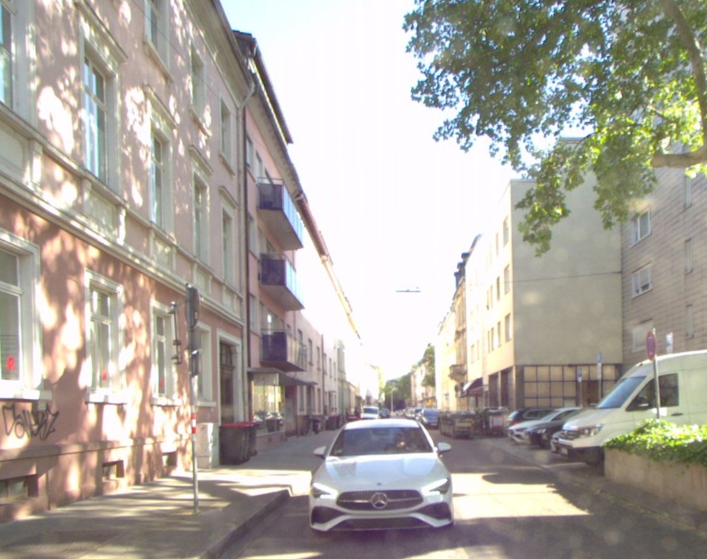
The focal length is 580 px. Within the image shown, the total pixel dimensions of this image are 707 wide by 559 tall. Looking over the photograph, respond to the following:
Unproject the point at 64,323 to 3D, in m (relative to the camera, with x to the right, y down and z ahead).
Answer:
(-4.23, 0.71, 9.09)

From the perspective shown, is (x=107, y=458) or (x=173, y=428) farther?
(x=173, y=428)

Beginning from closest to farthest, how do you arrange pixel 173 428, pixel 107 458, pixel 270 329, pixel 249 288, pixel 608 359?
pixel 107 458 → pixel 173 428 → pixel 249 288 → pixel 270 329 → pixel 608 359

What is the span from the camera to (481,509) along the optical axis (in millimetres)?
8875

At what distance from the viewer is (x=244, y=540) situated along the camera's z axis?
7.25 metres

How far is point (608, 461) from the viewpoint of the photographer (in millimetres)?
10749

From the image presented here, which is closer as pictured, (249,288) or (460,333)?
(249,288)

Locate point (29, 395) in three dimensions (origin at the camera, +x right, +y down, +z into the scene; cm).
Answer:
(-432, 158, 809)

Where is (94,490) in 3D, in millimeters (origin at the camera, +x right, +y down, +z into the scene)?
(-4067, 3315, 9052)

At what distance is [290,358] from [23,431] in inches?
558

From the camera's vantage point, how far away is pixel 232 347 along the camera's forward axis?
18.1 m

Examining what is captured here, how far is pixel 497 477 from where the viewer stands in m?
13.0

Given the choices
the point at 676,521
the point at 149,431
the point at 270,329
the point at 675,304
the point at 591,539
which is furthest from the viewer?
the point at 675,304

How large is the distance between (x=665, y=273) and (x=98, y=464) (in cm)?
2538

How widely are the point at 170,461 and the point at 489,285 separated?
100 feet

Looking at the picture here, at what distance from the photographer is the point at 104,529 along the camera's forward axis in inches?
287

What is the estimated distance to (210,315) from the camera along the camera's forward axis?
16001mm

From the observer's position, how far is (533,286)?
31.8 metres

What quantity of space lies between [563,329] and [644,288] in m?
4.51

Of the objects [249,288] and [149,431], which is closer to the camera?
[149,431]

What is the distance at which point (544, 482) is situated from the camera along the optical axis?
11898 mm

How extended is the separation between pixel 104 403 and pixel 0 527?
2.98 meters

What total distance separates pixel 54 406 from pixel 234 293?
31.8 feet
